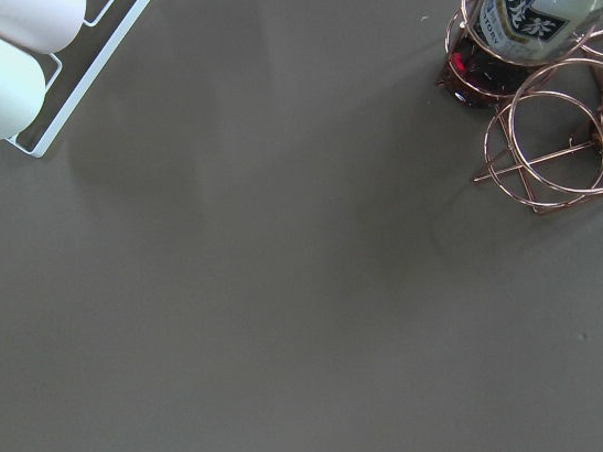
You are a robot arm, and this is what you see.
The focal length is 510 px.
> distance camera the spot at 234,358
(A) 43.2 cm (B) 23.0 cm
A
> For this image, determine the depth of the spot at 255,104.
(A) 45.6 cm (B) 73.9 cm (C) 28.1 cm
A
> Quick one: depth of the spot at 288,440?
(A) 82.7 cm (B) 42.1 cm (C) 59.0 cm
B
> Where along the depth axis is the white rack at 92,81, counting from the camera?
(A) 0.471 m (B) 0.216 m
A
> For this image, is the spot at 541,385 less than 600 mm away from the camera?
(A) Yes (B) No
A
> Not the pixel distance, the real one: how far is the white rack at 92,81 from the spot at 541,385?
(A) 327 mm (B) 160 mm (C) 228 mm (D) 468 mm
D
